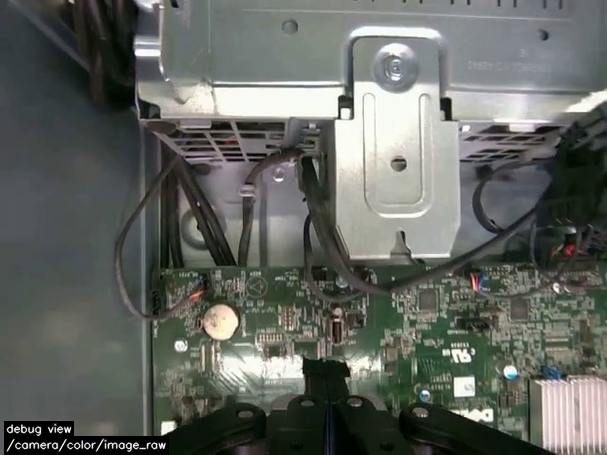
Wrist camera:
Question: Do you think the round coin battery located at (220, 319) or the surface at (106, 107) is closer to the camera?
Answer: Between the round coin battery located at (220, 319) and the surface at (106, 107), the one more in the foreground is the surface at (106, 107).

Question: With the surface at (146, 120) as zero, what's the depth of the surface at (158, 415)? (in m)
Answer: The range offset of the surface at (158, 415) beyond the surface at (146, 120) is 0.073 m.

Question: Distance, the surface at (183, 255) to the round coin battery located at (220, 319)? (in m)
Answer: The Euclidean distance from the surface at (183, 255) to the round coin battery located at (220, 319) measures 0.050 m.

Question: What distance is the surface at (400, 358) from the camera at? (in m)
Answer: The range from the camera to the surface at (400, 358) is 0.228 m.

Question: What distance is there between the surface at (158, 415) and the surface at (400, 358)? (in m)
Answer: The surface at (158, 415) and the surface at (400, 358) are 0.147 m apart.

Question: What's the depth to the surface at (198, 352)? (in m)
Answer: The surface at (198, 352) lies at roughly 0.220 m from the camera.

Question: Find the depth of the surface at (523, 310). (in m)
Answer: The depth at the surface at (523, 310) is 0.233 m.

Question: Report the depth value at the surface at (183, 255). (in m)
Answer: From the lens, the surface at (183, 255) is about 0.237 m away.

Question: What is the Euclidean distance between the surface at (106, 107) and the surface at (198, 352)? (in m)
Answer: Between the surface at (106, 107) and the surface at (198, 352), the distance is 0.140 m.

